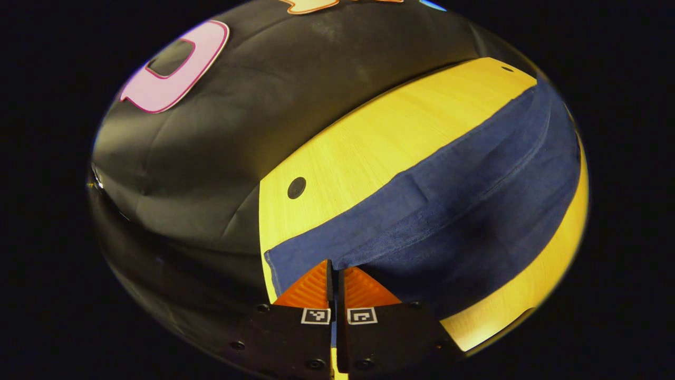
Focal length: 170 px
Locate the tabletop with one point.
(379,142)

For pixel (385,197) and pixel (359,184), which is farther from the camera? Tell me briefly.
Of the pair pixel (385,197) and pixel (359,184), the one farther out is pixel (359,184).

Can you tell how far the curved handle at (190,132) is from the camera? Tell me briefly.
This photo doesn't show any curved handle.

